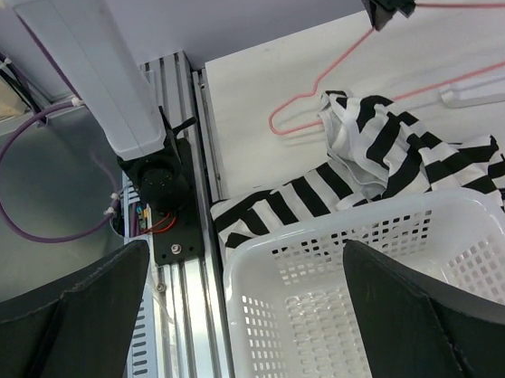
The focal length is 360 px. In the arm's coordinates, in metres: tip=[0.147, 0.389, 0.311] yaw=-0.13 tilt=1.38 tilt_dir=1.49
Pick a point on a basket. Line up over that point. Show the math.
Basket: pixel (300, 361)
Spot straight below the gripper: (306, 341)
Gap right in the image ≈ -0.008 m
Gap up in the image ≈ -0.020 m
Image right, in the arm's axes = (cos(yaw), sin(yaw)) = (cos(-0.13), sin(-0.13)) = (0.992, -0.130)
Image up, in the arm's axes = (-sin(yaw), cos(yaw)) = (0.130, 0.992)
Move = gap right × image right + gap up × image up = -0.008 × (0.992, -0.130) + (-0.020) × (0.130, 0.992) = (-0.011, -0.019) m
New position = tip + move = (0.147, 0.389) + (-0.011, -0.019) = (0.136, 0.370) m
Length of the move = √((-0.011)² + (-0.019)²) = 0.022 m
Lined up before moving (within 0.02 m)? 0.022 ≥ 0.02, so no
